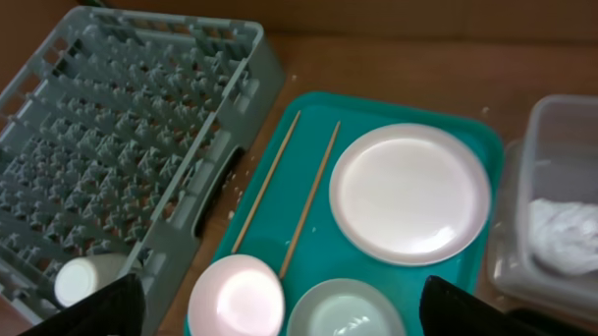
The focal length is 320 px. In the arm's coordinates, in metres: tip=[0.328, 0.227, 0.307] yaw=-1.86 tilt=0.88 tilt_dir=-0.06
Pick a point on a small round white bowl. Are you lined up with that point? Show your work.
Small round white bowl: at (346, 320)
Going straight down, the gripper lands at: (353, 313)
Offset right in the image ≈ -0.009 m
Offset up in the image ≈ -0.008 m
Image right, in the arm's axes = (cos(yaw), sin(yaw)) = (cos(-1.86), sin(-1.86)) = (-0.285, -0.958)
Image up, in the arm's axes = (-sin(yaw), cos(yaw)) = (0.958, -0.285)
Move = offset right · image right + offset up · image up = -0.009 · (-0.285, -0.958) + (-0.008) · (0.958, -0.285) = (-0.005, 0.011) m
Goal = tip + move = (0.328, 0.227) + (-0.005, 0.011) = (0.323, 0.238) m
Distance to move = √((-0.005)² + 0.011²) = 0.012 m
Lined up (within 0.02 m)? 0.012 < 0.02, so yes
